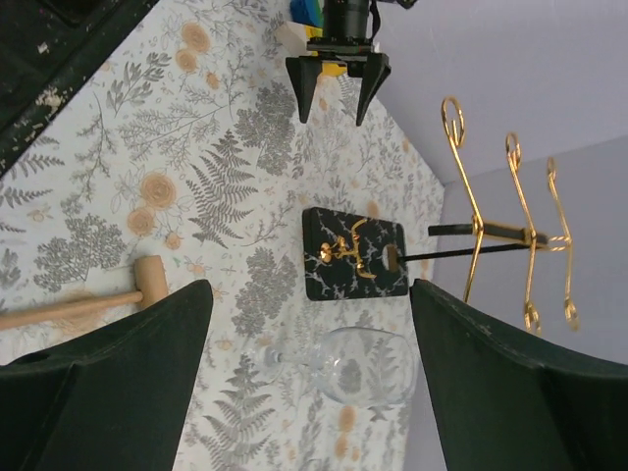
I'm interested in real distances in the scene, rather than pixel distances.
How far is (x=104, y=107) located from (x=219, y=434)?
372mm

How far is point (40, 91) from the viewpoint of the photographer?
35.6 centimetres

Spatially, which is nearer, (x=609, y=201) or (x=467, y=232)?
(x=467, y=232)

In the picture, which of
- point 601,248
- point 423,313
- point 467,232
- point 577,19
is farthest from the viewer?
point 601,248

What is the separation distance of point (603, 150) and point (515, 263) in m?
0.288

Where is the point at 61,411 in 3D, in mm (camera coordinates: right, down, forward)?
(-42, 28, 63)

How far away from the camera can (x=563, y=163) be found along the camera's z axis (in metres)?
0.805

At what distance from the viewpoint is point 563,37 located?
25.09 inches

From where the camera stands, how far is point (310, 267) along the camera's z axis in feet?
1.836

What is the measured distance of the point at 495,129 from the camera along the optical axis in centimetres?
82.0

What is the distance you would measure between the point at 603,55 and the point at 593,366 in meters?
0.795

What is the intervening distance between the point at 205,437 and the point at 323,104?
0.527 metres

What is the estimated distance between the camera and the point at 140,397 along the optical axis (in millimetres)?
90

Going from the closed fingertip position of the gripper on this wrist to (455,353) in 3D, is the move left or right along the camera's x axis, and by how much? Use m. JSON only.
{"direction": "right", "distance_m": 0.040}

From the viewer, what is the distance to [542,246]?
20.06 inches

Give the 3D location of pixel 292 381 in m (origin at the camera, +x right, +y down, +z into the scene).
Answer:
(-0.029, 0.191, 0.520)

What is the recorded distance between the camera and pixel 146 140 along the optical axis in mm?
420

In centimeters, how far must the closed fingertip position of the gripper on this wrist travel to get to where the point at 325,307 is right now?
44.7

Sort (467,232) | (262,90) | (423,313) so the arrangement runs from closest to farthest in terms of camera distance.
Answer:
(423,313)
(467,232)
(262,90)

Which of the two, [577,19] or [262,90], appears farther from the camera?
[577,19]

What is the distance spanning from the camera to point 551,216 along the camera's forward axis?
0.760 metres

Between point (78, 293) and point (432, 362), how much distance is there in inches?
13.38

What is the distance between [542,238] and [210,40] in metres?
0.509

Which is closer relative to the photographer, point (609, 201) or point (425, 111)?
point (609, 201)

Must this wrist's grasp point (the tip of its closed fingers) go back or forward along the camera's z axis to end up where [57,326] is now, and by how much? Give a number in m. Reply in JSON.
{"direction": "forward", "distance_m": 0.184}

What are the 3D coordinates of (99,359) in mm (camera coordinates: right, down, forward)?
(-42, 23, 74)

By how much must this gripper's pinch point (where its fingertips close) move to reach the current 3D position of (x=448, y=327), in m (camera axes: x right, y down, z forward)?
(0.040, 0.006, -0.039)
